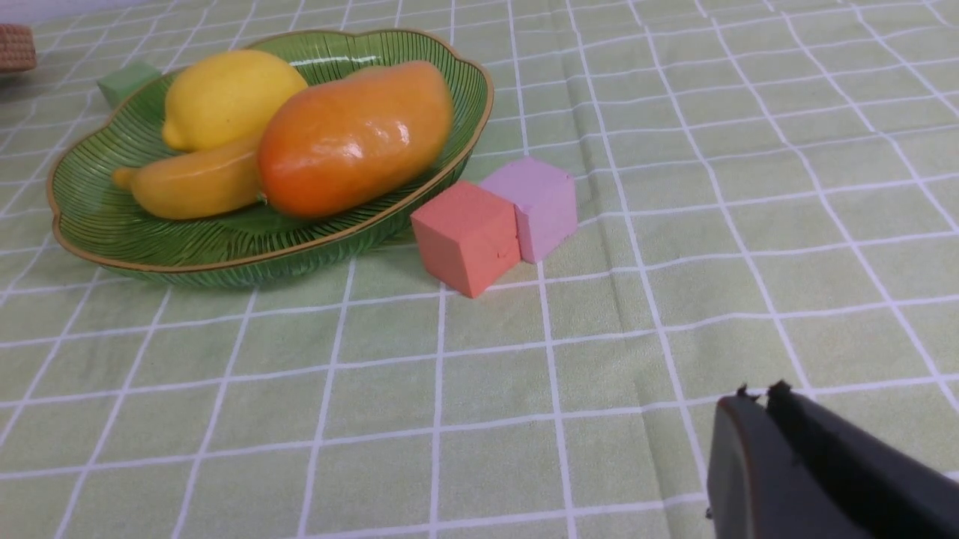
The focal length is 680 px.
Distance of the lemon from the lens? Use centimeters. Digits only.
37.1
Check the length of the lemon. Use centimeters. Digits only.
7.8
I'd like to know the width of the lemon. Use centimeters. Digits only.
4.9
